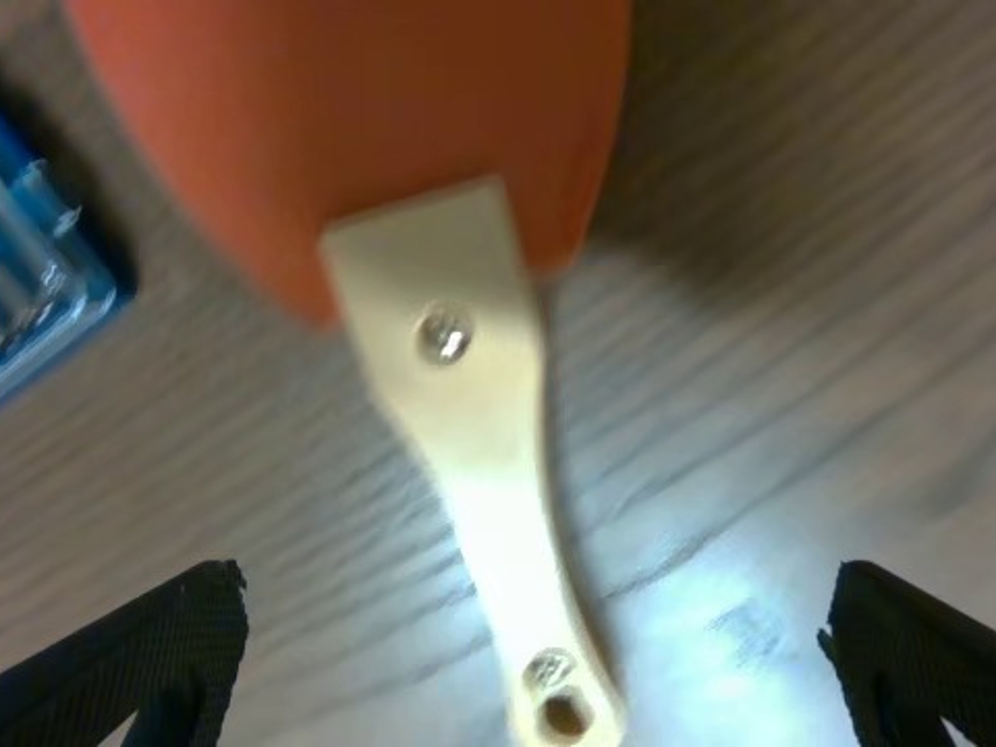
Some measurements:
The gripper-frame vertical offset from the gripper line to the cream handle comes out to 3 cm up.
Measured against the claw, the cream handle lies left.
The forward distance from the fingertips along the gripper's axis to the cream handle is 4 cm.
